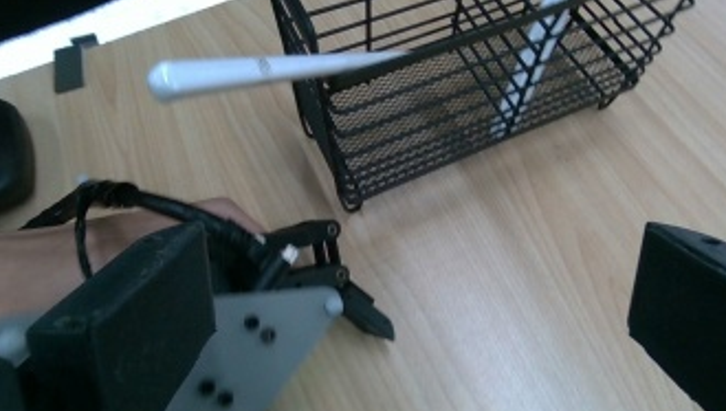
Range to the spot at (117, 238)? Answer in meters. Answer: Around 0.185 meters.
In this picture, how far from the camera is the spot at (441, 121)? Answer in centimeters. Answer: About 32.3 centimeters from the camera.
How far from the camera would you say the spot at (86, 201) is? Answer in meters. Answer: I'd estimate 0.178 meters.
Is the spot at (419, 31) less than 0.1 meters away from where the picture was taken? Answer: no
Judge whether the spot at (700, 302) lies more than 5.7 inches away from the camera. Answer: no
